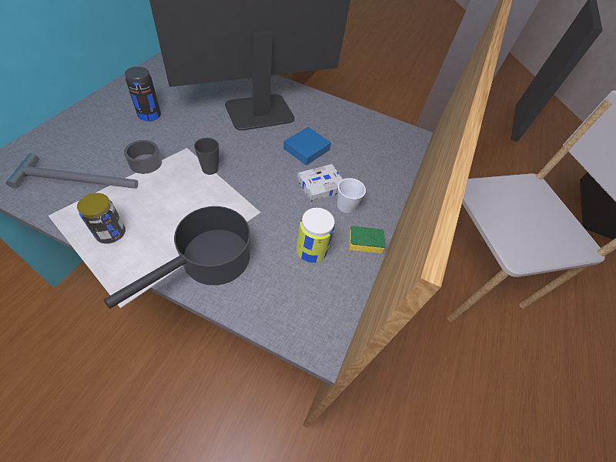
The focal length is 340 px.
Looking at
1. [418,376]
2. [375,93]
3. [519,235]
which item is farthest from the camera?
[375,93]

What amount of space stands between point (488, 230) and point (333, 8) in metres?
0.904

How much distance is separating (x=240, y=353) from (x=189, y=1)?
1153mm

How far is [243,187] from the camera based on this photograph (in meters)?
1.012

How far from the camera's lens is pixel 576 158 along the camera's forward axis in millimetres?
1277

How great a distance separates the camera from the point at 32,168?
3.043 feet

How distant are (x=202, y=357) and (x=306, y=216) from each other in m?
0.817

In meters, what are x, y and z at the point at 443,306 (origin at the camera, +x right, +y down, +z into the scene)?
(0.616, 0.340, 1.547)

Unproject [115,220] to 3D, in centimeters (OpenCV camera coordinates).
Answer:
(-45.7, -2.5, 81.2)

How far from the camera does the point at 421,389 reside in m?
1.323

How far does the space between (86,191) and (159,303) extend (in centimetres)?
61.8

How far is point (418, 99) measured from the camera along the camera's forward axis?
8.318 ft

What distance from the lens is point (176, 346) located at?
1310mm

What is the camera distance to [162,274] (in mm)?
708

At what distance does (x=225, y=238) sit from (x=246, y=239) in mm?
68

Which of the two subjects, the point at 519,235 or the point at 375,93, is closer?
the point at 519,235

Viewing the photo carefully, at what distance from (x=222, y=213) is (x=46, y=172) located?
51.6 centimetres

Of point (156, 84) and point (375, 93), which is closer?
point (156, 84)

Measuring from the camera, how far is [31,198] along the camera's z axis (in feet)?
2.964

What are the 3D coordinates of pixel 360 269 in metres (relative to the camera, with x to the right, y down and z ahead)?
(0.138, 0.101, 0.891)

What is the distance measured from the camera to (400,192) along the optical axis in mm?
1074

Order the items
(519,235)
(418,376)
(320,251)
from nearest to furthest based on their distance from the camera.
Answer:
(320,251) → (519,235) → (418,376)

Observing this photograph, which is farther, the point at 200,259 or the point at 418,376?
the point at 418,376
